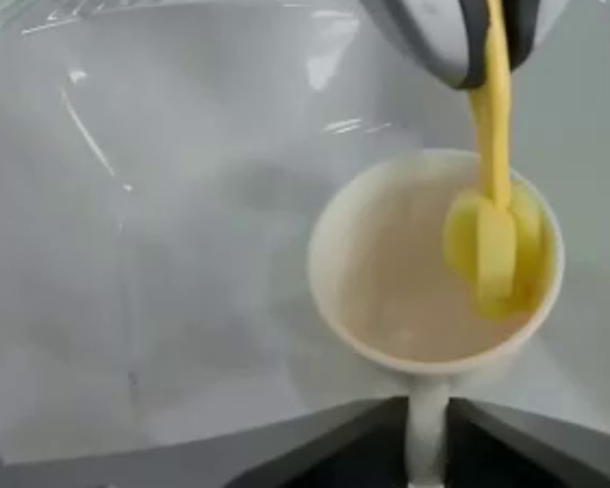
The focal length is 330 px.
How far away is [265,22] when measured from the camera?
22.0 centimetres

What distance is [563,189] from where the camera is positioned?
0.130m

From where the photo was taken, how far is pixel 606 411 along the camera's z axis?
0.328 feet

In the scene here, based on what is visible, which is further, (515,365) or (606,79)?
(515,365)

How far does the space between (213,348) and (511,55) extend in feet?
0.617

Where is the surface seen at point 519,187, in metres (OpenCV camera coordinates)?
(0.074, -0.021, 0.097)

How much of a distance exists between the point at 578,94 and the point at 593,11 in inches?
1.62

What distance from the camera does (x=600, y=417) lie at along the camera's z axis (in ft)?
0.332

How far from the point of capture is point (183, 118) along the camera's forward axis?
25.4 cm

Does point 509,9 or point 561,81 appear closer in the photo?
point 509,9

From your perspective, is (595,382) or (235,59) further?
(235,59)

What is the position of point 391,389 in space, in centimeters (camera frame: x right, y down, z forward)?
(3.9, 7.3, 15.2)

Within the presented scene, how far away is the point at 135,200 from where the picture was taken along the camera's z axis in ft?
0.859

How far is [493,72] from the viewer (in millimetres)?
63

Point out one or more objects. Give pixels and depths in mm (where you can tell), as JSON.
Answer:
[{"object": "yellow brush", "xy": [496, 146], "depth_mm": 76}, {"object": "cream cup", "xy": [394, 278]}]

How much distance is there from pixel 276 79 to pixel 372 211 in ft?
0.549

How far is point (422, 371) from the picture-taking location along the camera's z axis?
0.091m

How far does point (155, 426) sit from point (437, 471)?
0.455ft
